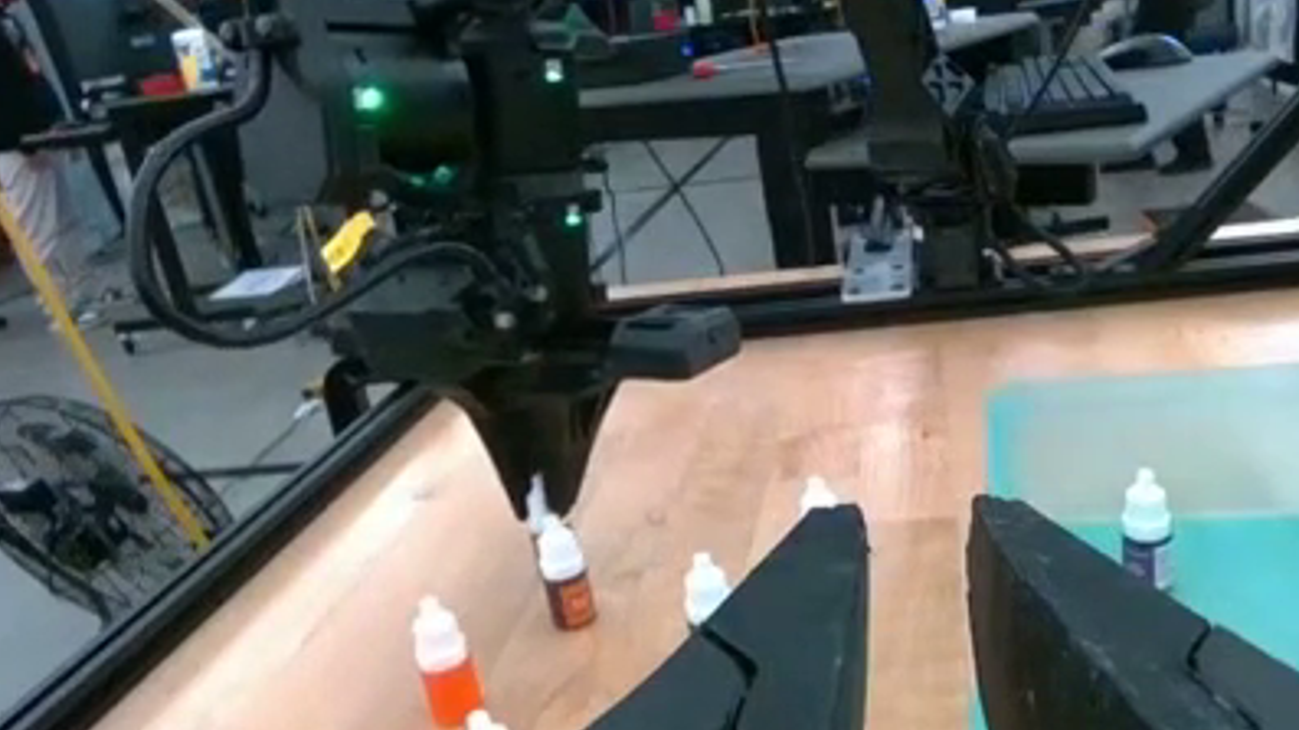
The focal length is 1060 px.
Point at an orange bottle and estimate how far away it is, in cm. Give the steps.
Position in the image: (446, 662)
Endpoints: (426, 597), (463, 726)
Span in the image = sqrt((463 - 426)^2 + (726 - 597)^2) = 134 px
Actual span: about 5.0 cm
Distance from the camera = focal length * actual span / span in the image = 1060 * 5.0 / 134 = 39.6 cm
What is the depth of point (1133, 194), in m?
1.01
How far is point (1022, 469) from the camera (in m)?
0.46
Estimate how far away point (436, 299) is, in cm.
38.1
